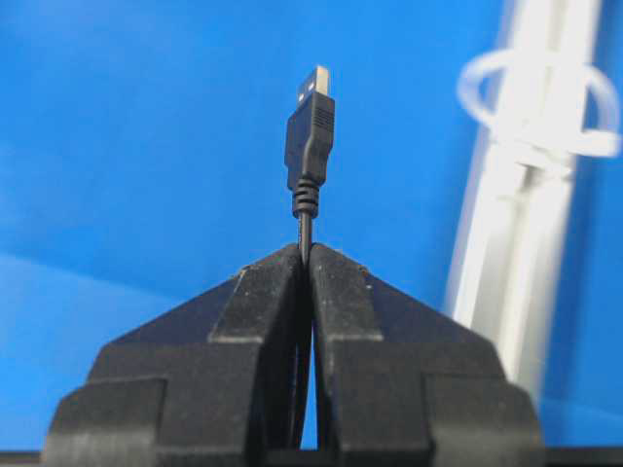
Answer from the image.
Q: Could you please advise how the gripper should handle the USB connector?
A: Hold it gently by its plastic housing rather than pulling on the cable, and avoid bending the metal tip.
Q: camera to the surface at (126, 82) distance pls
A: 0.278 m
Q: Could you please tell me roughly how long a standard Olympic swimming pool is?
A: 50 metres
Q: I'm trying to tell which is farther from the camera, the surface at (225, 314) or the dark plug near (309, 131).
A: the dark plug near (309, 131)
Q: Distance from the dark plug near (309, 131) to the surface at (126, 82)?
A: 0.146 m
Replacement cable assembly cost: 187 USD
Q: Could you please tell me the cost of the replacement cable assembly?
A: The replacement cable assembly costs 187 USD.
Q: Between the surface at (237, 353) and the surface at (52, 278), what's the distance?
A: 0.191 m
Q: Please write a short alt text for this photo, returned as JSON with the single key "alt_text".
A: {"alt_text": "A black USB plug and its cable between dark gripper fingers, above a blue surface with a blurry white object on the right."}
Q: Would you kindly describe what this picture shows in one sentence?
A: A dark gripper is at the bottom of the view with a black USB plug and cable extending up from between its fingers, over a blue surface with a blurred white object on the right.
